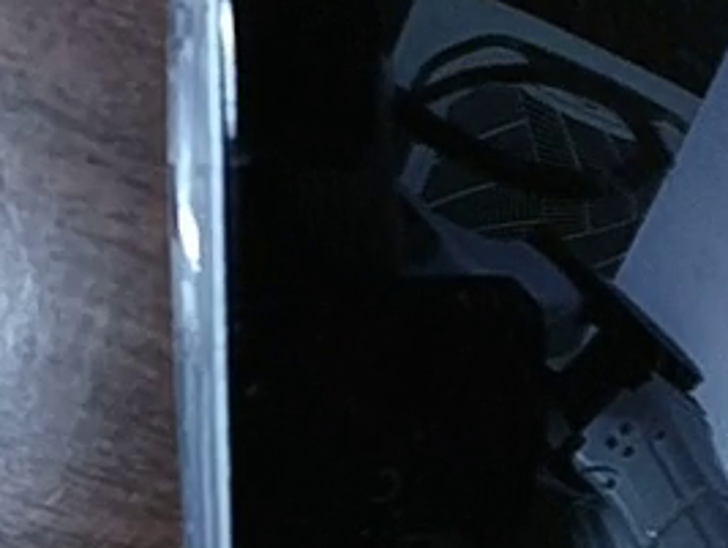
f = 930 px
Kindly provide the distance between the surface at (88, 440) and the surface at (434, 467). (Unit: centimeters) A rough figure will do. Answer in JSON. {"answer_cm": 3}
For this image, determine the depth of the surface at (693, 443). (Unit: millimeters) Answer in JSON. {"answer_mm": 90}
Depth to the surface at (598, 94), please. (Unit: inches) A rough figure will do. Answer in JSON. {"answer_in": 3}
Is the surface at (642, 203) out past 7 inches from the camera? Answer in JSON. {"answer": false}
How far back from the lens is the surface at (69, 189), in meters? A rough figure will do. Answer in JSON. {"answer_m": 0.08}
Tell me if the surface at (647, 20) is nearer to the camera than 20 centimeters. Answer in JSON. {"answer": true}
